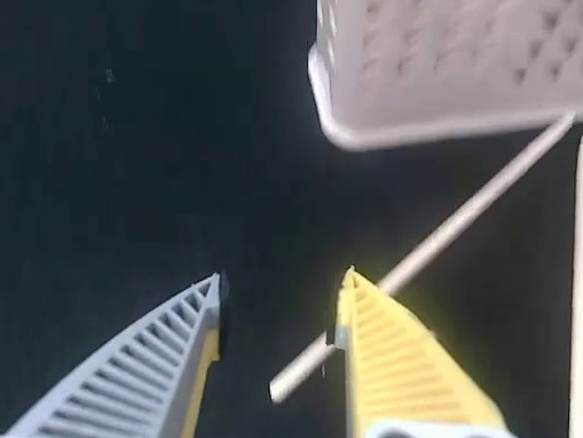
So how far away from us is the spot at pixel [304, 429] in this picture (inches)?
The camera is 7.7 in from the spot at pixel [304, 429].
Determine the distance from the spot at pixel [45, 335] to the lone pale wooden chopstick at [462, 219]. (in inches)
Looks like 7.1 in.
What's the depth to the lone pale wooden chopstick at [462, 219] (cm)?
Roughly 23.2 cm from the viewpoint.
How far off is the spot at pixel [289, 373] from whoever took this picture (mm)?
Approximately 206 mm.
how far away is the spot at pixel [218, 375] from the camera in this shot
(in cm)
20.3 cm.
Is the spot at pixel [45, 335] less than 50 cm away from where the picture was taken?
yes
